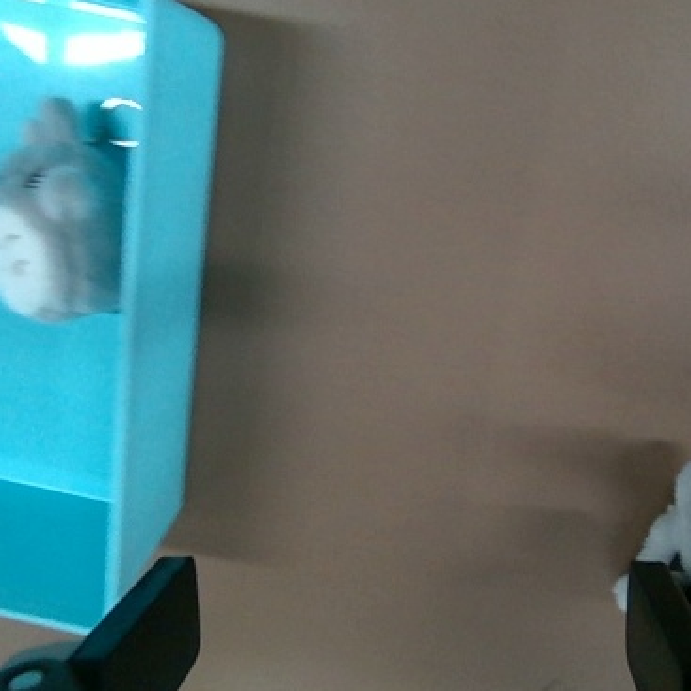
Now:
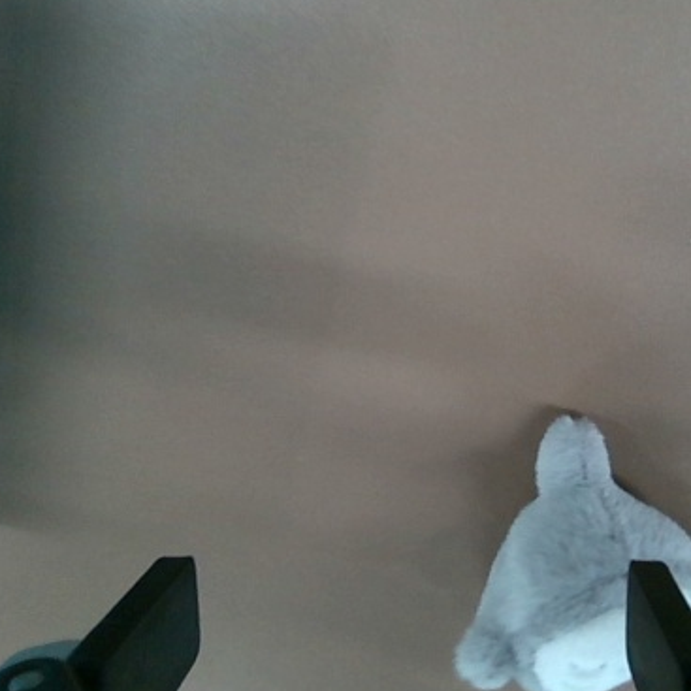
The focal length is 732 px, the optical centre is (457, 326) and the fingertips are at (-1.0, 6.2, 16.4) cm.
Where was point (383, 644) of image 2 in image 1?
[539, 621]
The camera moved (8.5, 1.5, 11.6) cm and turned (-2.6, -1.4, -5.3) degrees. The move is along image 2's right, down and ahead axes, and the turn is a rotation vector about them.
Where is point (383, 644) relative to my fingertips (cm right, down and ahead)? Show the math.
Match in image 1: (539, 621)
Lens distortion: small
Corrected for the turn = (539, 621) rotated by (2.6, 1.4, 5.3) degrees = (530, 591)
Shift in x = 530 - 383 = 147 px
Pixels from centre = 530 - 457 = 73 px
Depth = (focal length * move right - pixels from centre * move ahead) / shift = (732 * 8.5 - 73 * 11.6) / 147 = (6222 - 846.8) / 147 = 5375.2 / 147 = 36.6 cm
Right of the camera ~ -3.8 cm
Down from the camera ~ 16.0 cm
From the fingertips = (right, down, depth) - fingertips = (-3.8, 16.0, 36.6) - (-1.0, 6.2, 16.4) = (-2.8, 9.8, 20.2) cm
Between the fingers? no
